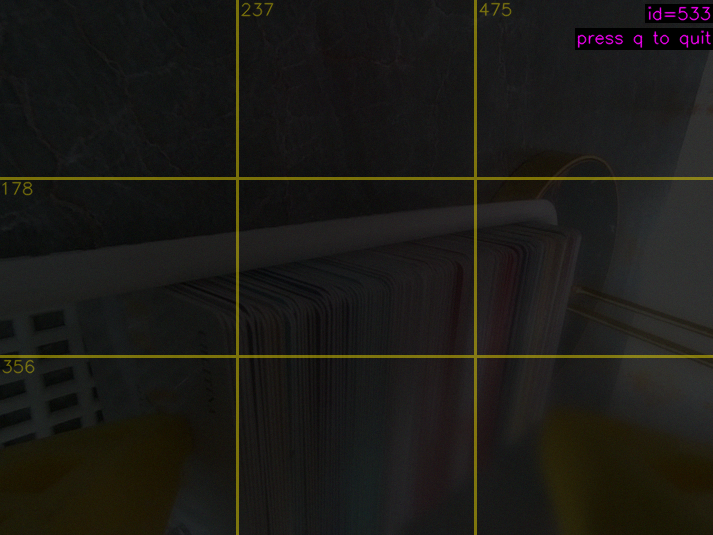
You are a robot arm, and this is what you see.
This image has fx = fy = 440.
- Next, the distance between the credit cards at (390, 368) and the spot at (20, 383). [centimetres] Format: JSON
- {"result_cm": 9}
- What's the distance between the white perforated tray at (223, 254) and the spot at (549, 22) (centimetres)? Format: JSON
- {"result_cm": 20}
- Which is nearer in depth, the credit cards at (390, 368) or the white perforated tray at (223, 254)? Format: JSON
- {"result": "white perforated tray"}
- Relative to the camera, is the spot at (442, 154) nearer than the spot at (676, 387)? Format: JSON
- {"result": true}
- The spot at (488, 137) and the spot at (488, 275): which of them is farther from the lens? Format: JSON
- {"result": "spot at (488, 137)"}
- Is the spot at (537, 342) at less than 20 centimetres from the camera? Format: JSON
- {"result": true}
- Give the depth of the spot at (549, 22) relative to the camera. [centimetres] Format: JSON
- {"result_cm": 20}
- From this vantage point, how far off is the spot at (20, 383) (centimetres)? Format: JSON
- {"result_cm": 10}
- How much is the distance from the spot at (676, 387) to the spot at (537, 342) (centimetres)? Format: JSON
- {"result_cm": 42}
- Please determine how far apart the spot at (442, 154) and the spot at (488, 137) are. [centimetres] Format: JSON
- {"result_cm": 3}
